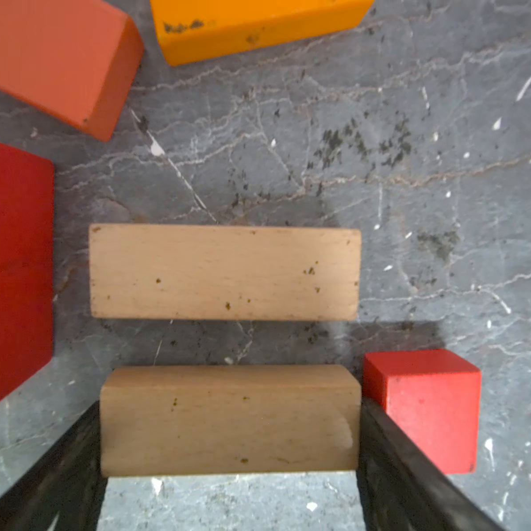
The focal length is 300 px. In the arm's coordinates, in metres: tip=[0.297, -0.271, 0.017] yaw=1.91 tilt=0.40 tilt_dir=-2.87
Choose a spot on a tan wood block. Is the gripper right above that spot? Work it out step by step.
Tan wood block: pixel (165, 271)
Spot straight below the gripper: (231, 422)
Offset right in the picture ~ -0.019 m
Offset up in the picture ~ 0.046 m
Picture right, in the arm's axes = (cos(yaw), sin(yaw)) = (cos(1.91), sin(1.91)) = (-0.333, 0.943)
Picture up, in the arm's axes = (-sin(yaw), cos(yaw)) = (-0.943, -0.333)
Move = offset right * picture right + offset up * picture up = -0.019 * (-0.333, 0.943) + 0.046 * (-0.943, -0.333) = (-0.037, -0.033) m
Goal = tip + move = (0.297, -0.271) + (-0.037, -0.033) = (0.260, -0.304) m
Distance to move = sqrt((-0.037)**2 + (-0.033)**2) = 0.050 m
Lined up (within 0.02 m)? 0.050 >= 0.02, so no
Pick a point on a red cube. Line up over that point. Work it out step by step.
Red cube: pixel (425, 386)
Spot straight below the gripper: (231, 422)
Offset right in the picture ~ 0.056 m
Offset up in the picture ~ 0.014 m
Picture right, in the arm's axes = (cos(yaw), sin(yaw)) = (cos(1.91), sin(1.91)) = (-0.333, 0.943)
Picture up, in the arm's axes = (-sin(yaw), cos(yaw)) = (-0.943, -0.333)
Move = offset right * picture right + offset up * picture up = 0.056 * (-0.333, 0.943) + 0.014 * (-0.943, -0.333) = (-0.032, 0.048) m
Goal = tip + move = (0.297, -0.271) + (-0.032, 0.048) = (0.265, -0.223) m
Distance to move = sqrt((-0.032)**2 + 0.048**2) = 0.058 m
Lined up already (within 0.02 m)? 0.058 >= 0.02, so no
